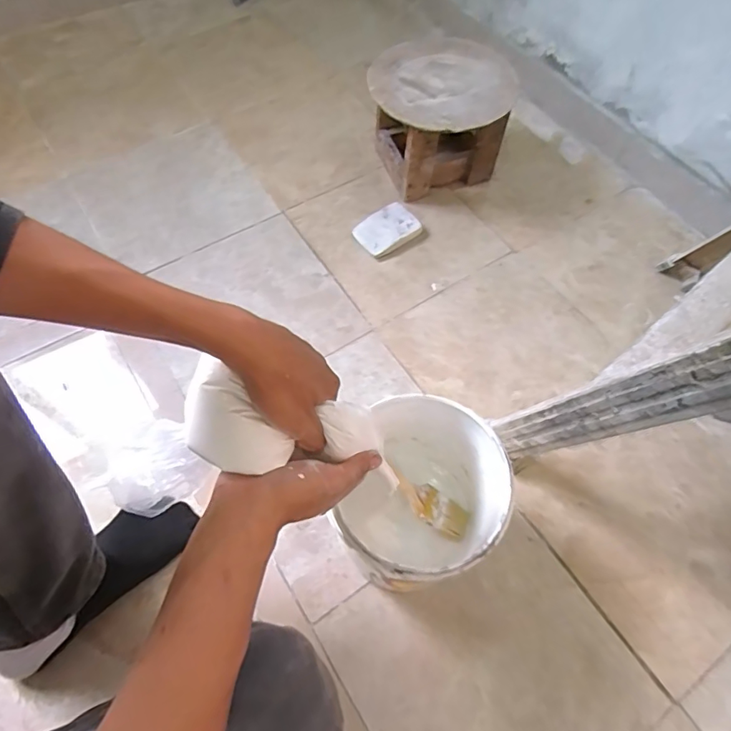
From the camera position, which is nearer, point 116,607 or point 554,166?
point 116,607

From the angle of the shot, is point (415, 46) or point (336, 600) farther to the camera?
point (415, 46)

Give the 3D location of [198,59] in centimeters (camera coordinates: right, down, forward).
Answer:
(-34.8, -63.6, 102.0)

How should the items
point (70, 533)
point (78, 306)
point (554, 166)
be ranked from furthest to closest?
1. point (554, 166)
2. point (70, 533)
3. point (78, 306)

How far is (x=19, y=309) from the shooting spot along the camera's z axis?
0.276 meters

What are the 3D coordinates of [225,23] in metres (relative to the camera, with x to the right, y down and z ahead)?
(-0.312, -0.762, 1.093)

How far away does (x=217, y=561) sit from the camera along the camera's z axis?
31.9 centimetres

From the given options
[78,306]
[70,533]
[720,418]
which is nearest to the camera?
[78,306]

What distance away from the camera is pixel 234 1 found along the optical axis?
110.6 centimetres

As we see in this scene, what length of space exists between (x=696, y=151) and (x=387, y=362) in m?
0.628

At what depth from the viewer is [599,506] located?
65.1cm

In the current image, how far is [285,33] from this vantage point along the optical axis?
3.571ft

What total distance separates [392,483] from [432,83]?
25.94 inches

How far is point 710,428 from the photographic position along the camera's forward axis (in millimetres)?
717

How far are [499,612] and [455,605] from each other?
53 mm

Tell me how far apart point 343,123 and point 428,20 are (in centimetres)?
37.5

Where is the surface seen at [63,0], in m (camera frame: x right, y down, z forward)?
(-0.644, -0.778, 1.046)

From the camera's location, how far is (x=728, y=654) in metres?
0.571

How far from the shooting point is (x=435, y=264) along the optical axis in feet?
2.737

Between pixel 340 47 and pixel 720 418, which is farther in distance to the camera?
pixel 340 47

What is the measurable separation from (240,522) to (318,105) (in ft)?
3.000

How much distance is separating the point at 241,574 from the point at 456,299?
584mm

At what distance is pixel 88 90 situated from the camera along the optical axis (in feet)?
3.173
